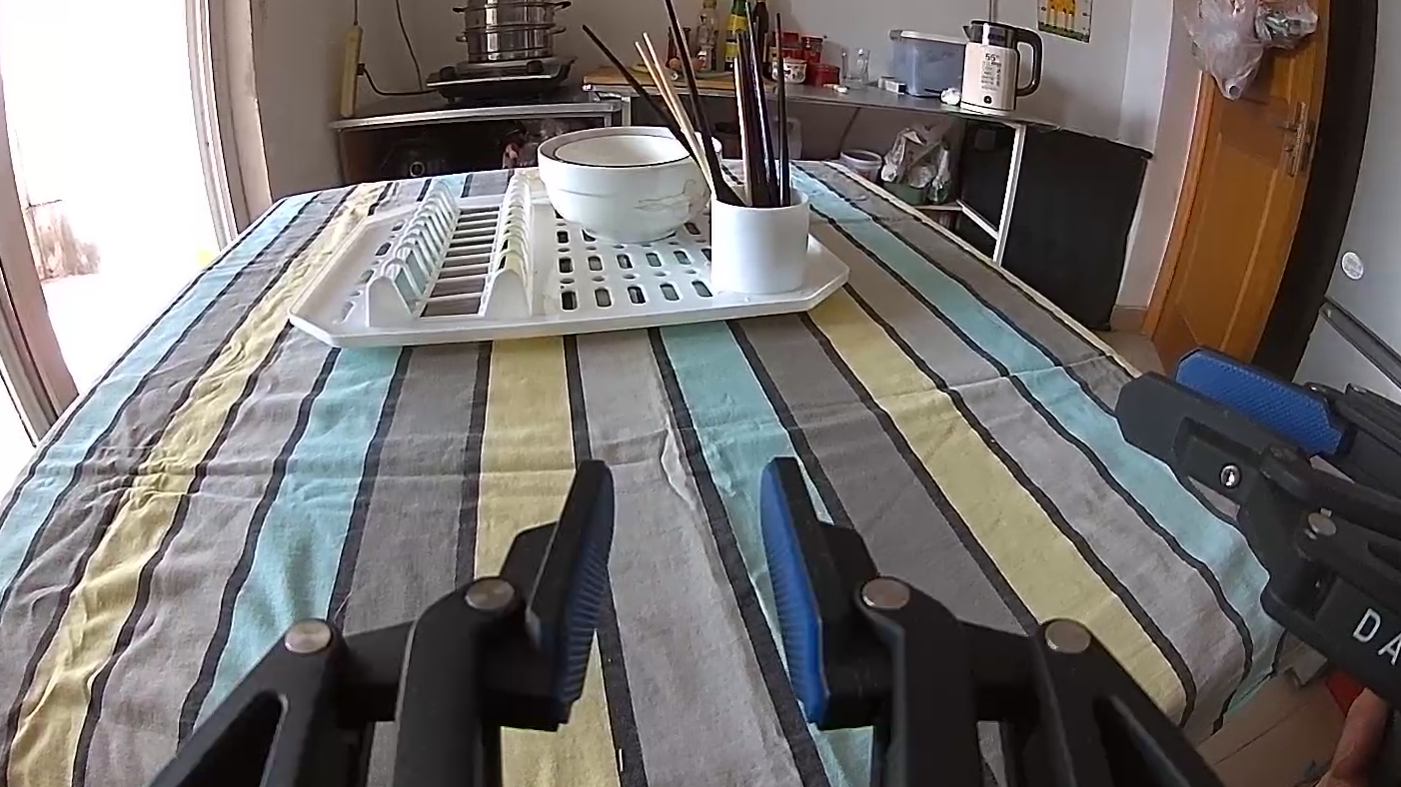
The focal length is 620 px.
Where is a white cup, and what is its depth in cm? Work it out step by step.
Location: (761, 247)
Opposite edges: (710, 242), (807, 242)
Apparent size = 807 - 710 = 97 px
Real size ~ 6.5 cm
Depth = focal length * real size / apparent size = 620 * 6.5 / 97 = 41.5 cm
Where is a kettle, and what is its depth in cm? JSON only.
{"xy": [989, 89], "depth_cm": 131.5}
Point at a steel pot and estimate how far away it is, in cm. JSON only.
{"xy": [512, 21], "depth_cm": 137.0}
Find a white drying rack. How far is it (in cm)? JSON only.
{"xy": [445, 269], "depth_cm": 45.1}
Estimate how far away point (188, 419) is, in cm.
27.4
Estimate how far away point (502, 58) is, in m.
1.399
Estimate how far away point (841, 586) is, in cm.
8.0
